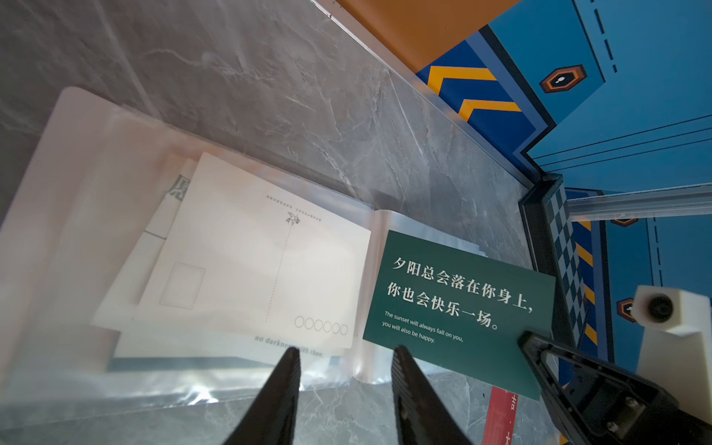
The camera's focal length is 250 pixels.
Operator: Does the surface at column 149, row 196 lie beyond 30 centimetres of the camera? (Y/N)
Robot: N
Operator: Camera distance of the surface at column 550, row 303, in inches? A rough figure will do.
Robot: The surface at column 550, row 303 sits about 8 inches away.
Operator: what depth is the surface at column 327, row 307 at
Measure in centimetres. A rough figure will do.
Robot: 19 centimetres or so.
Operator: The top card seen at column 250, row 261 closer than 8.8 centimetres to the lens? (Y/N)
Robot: N
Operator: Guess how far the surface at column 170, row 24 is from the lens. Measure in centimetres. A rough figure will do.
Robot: I'd say 16 centimetres.
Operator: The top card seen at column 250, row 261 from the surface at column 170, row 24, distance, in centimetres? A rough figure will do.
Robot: 16 centimetres or so.
